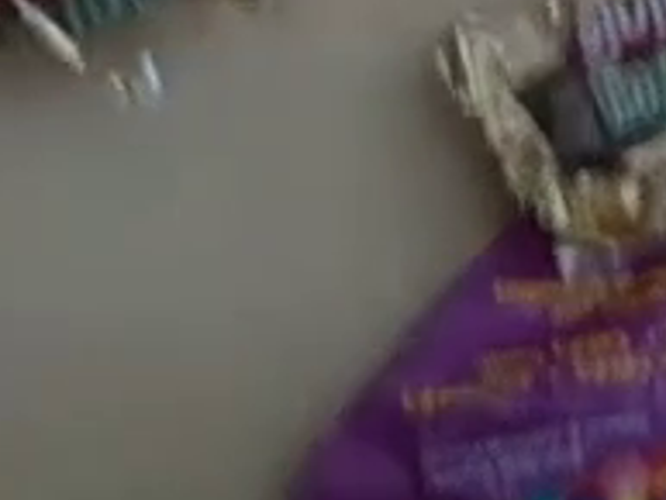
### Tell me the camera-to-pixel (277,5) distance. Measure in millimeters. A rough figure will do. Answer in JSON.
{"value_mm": 132}

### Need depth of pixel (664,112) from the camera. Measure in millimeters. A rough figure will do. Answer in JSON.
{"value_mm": 129}

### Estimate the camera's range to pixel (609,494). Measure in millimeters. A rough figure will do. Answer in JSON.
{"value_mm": 116}

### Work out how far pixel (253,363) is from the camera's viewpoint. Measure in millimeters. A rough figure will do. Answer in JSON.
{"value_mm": 125}

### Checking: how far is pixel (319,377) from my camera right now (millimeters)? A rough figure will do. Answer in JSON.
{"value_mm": 126}

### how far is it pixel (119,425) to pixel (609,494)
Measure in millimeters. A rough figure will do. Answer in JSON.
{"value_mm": 53}

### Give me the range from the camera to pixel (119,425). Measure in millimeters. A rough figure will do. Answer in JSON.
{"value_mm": 121}

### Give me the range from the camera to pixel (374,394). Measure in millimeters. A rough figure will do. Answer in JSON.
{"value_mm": 125}

